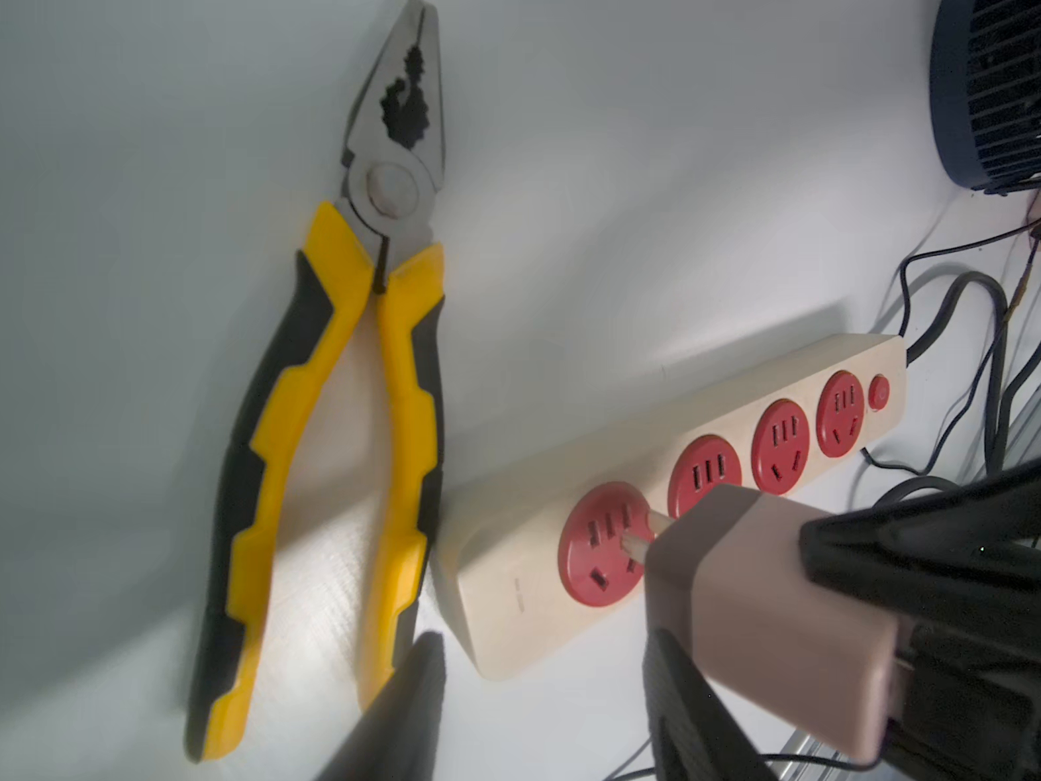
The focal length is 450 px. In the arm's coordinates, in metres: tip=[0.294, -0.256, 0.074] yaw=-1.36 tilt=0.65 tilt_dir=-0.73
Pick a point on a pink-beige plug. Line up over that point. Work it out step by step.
Pink-beige plug: pixel (755, 598)
Spot straight below the gripper: (487, 587)
Gap right in the picture ≈ 0.030 m
Gap up in the picture ≈ 0.015 m (as if seen from straight overhead; perspective puts the point's pixel below the landing spot)
Picture right, in the arm's axes = (cos(yaw), sin(yaw)) = (cos(-1.36), sin(-1.36)) = (0.209, -0.978)
Picture up, in the arm's axes = (-sin(yaw), cos(yaw)) = (0.978, 0.209)
Move = gap right × picture right + gap up × picture up = 0.030 × (0.209, -0.978) + 0.015 × (0.978, 0.209) = (0.021, -0.026) m
Target = tip + move = (0.294, -0.256) + (0.021, -0.026) = (0.315, -0.282) m
Length of the move = √(0.021² + (-0.026)²) = 0.033 m
Lined up already (within 0.02 m)? 0.033 ≥ 0.02, so no
